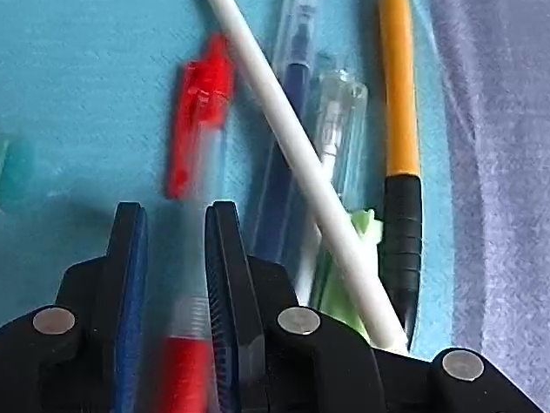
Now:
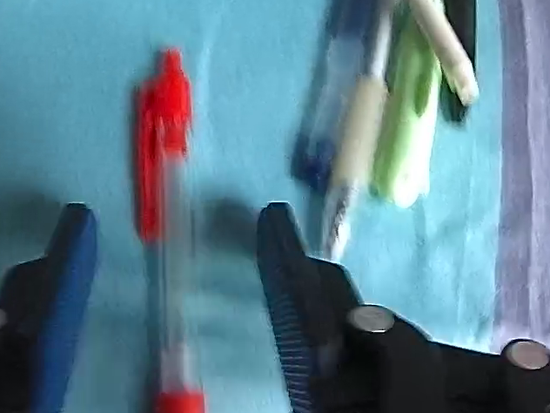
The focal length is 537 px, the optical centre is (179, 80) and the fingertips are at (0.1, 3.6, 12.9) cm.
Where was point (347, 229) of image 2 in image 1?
out of view
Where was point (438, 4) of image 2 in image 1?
[371, 239]
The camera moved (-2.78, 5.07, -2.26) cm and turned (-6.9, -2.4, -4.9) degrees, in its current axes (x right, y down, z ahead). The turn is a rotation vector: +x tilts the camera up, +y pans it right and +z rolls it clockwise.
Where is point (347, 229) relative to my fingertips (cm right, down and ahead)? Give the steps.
Same point in image 1: out of view, so can't triangulate
Depth by eye ≈ 12.5 cm
Right of the camera ≈ 4.2 cm
Down from the camera ≈ 3.7 cm
From the fingertips = (right, down, depth) - fingertips = (4.2, 3.7, 12.5) - (0.1, 3.6, 12.9) = (4.1, 0.1, -0.4) cm
Between the fingers? maybe
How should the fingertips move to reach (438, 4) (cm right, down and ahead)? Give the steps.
Same point in image 1: (371, 239)
Lens distortion: too large to triangulate
Depth by eye ≈ 14.7 cm
Right of the camera ≈ 7.8 cm
Down from the camera ≈ -2.3 cm
From the fingertips = (right, down, depth) - fingertips = (7.8, -2.3, 14.7) - (0.1, 3.6, 12.9) = (7.7, -5.9, 1.8) cm
Between the fingers? no
